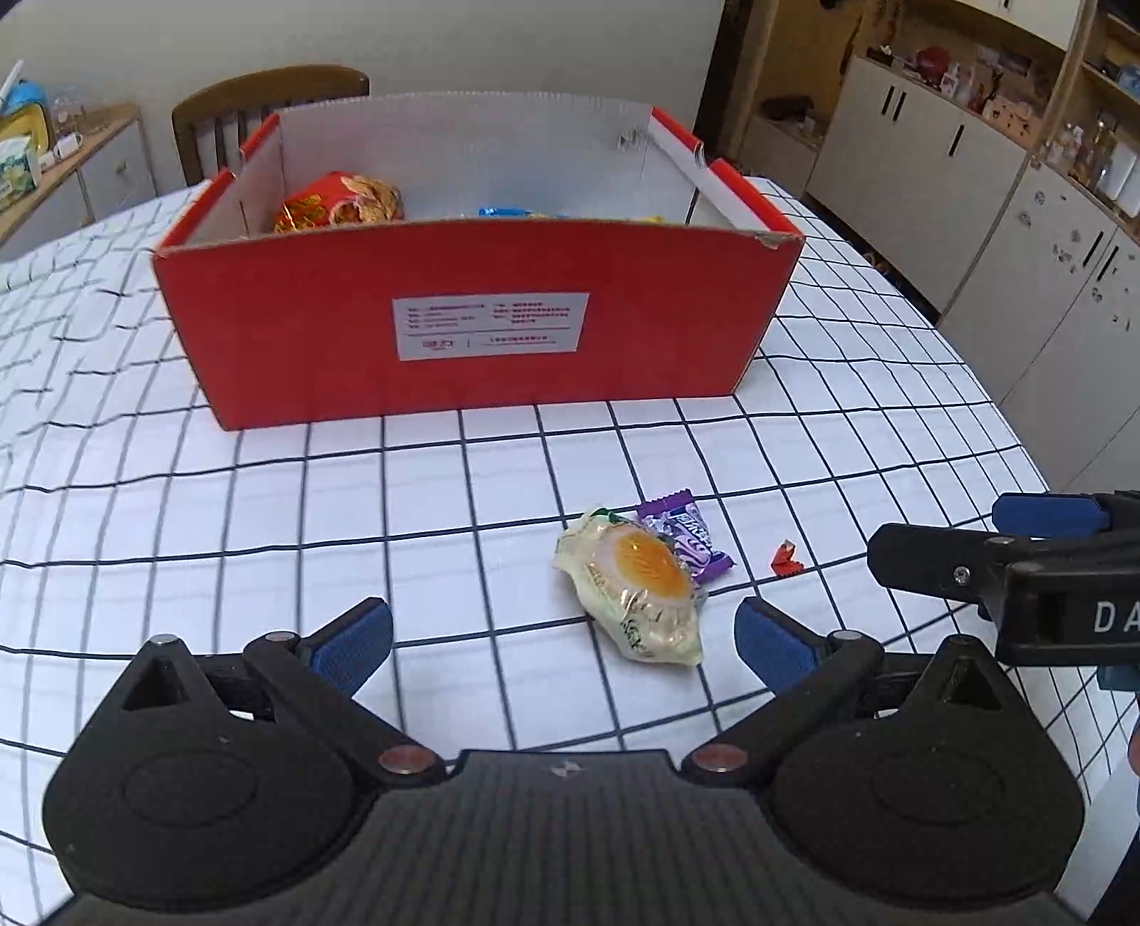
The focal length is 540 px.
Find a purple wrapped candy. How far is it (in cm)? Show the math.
Position in the image: (682, 533)
Endpoints: (658, 498), (709, 582)
Span in pixels = √((709 - 658)² + (582 - 498)²) = 98 px
Actual span ≈ 4.5 cm
Distance = focal length × actual span / span in pixels = 540 × 4.5 / 98 = 24.8 cm
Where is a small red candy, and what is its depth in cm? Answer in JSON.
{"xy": [786, 557], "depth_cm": 23.2}
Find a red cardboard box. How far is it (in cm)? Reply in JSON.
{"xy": [486, 313], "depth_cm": 21.4}
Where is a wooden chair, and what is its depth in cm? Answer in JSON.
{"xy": [263, 107], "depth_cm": 77.1}
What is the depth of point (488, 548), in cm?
22.1
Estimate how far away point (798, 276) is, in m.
0.41
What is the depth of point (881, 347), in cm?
36.3
